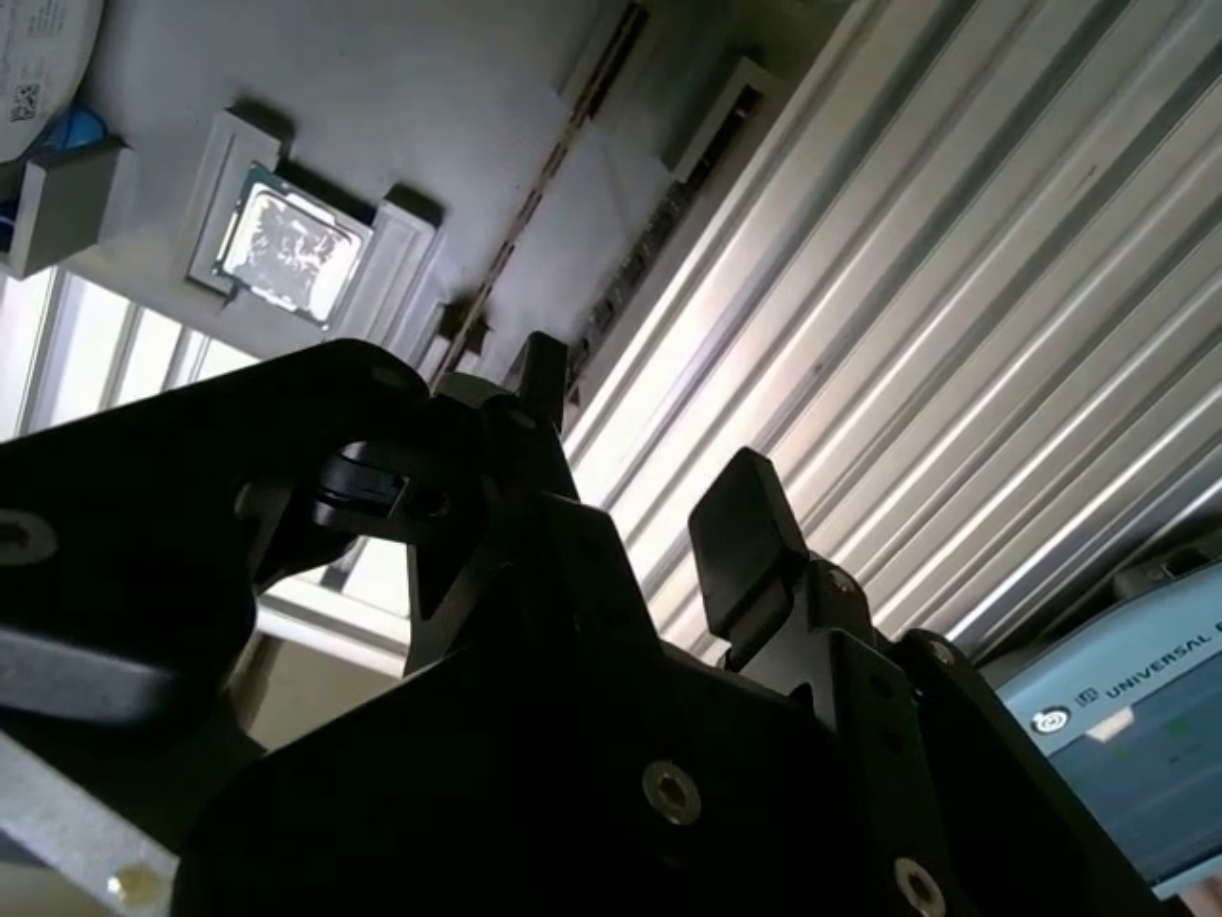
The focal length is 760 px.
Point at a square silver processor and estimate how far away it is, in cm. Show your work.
Location: (294, 249)
Edges: (265, 300), (313, 198)
Apparent size = √((313 − 265)² + (300 − 198)²) = 113 px
Actual size ≈ 3.5 cm
Depth = focal length × actual size ÷ apparent size = 760 × 3.5 ÷ 113 = 23.5 cm
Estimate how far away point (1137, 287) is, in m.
0.26
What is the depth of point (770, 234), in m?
0.25
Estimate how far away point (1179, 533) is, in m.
0.32
